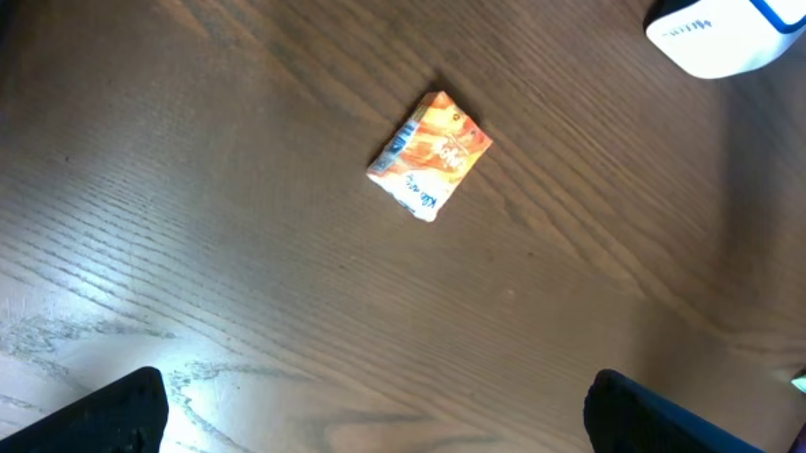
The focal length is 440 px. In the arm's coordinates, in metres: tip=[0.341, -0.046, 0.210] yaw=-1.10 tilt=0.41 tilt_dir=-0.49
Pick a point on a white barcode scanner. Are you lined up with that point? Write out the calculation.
White barcode scanner: pixel (722, 31)
Going straight down, the gripper lands at: (261, 219)
Gap right in the image ≈ 0.326 m
Gap up in the image ≈ 0.134 m
Image right, in the arm's axes = (cos(yaw), sin(yaw)) = (cos(-1.10), sin(-1.10)) = (0.454, -0.891)
Image up, in the arm's axes = (-sin(yaw), cos(yaw)) = (0.891, 0.454)
Move = gap right * image right + gap up * image up = 0.326 * (0.454, -0.891) + 0.134 * (0.891, 0.454) = (0.267, -0.230) m
New position = tip + move = (0.341, -0.046) + (0.267, -0.230) = (0.608, -0.276) m
Distance to move = sqrt(0.267^2 + (-0.230)^2) = 0.352 m
Lined up (within 0.02 m)? 0.352 >= 0.02, so no
